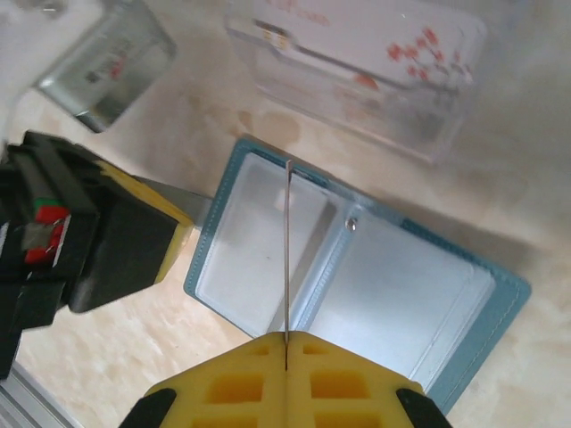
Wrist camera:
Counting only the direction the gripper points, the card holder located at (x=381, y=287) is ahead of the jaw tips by 6.6 centimetres.
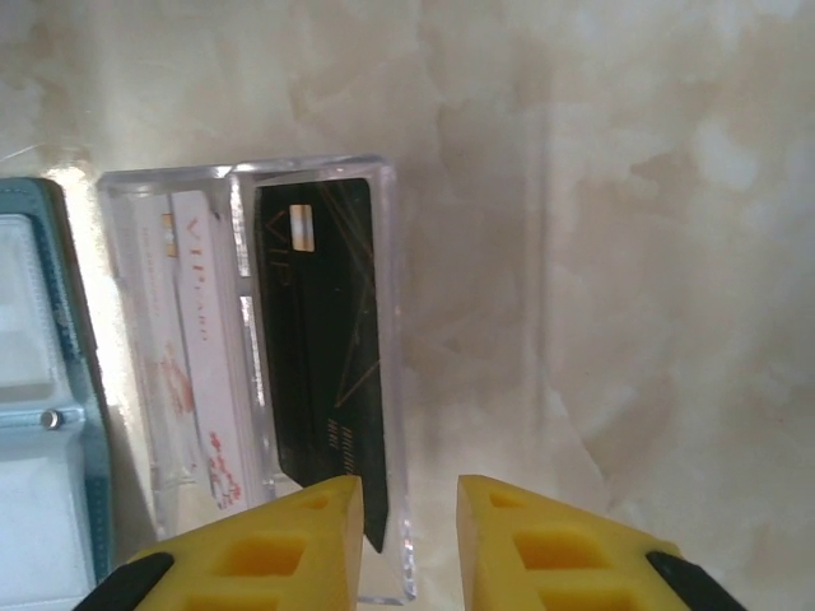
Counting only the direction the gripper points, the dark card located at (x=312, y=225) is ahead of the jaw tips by 4.3 centimetres.
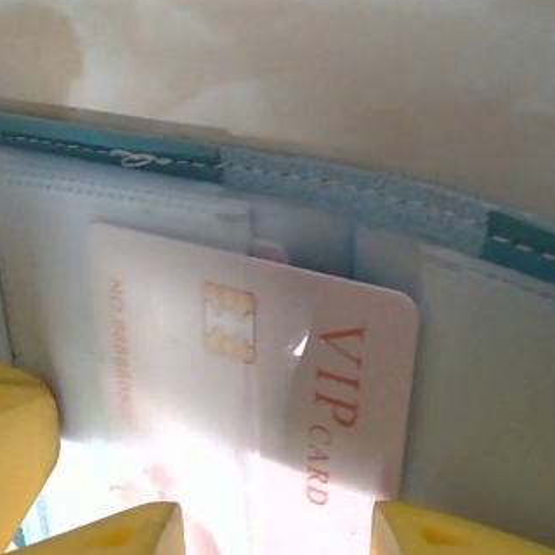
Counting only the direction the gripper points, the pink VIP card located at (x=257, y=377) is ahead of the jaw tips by 1.7 centimetres.
